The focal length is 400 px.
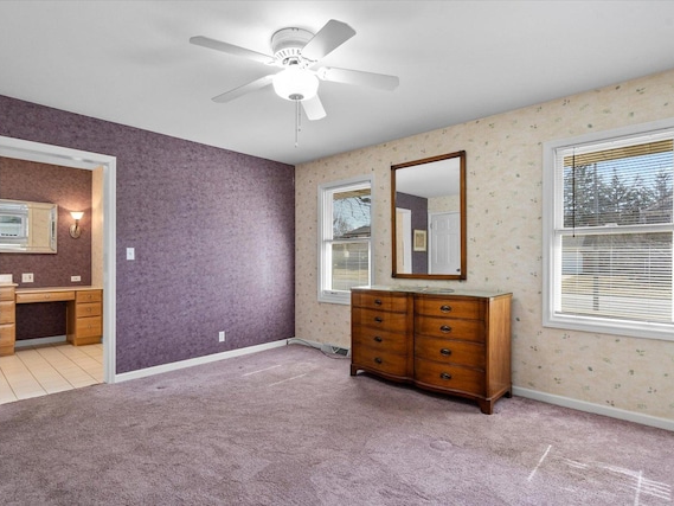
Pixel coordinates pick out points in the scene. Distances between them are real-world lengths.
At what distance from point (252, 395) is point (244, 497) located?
1.46m

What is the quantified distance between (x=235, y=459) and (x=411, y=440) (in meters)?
1.09

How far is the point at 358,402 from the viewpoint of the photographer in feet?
10.6

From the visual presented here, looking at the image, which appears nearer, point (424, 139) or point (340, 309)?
point (424, 139)

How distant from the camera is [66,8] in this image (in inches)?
81.7

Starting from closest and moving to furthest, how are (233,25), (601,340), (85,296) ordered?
(233,25) → (601,340) → (85,296)

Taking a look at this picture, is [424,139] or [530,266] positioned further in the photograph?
[424,139]

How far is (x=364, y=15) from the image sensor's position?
212cm

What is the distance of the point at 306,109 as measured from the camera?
9.06 feet

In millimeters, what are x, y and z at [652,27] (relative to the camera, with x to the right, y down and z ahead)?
(1729, -1234, 2183)

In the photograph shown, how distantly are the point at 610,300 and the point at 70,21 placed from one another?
394 centimetres

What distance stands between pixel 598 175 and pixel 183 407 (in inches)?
145

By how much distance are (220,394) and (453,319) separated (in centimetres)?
204

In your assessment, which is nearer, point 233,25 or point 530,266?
point 233,25

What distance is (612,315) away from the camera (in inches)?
118

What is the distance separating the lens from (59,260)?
5632 mm

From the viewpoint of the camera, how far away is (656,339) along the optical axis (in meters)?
2.73

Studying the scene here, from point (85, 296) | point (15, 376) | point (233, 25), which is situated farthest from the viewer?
point (85, 296)

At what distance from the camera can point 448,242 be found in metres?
3.85

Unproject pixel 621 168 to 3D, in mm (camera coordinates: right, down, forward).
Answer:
(2117, -626, 2965)

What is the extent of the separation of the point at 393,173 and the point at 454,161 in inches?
27.8

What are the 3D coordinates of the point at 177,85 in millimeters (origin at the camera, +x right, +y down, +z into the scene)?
(-1177, -1231, 2983)

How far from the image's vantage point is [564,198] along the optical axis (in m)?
3.21
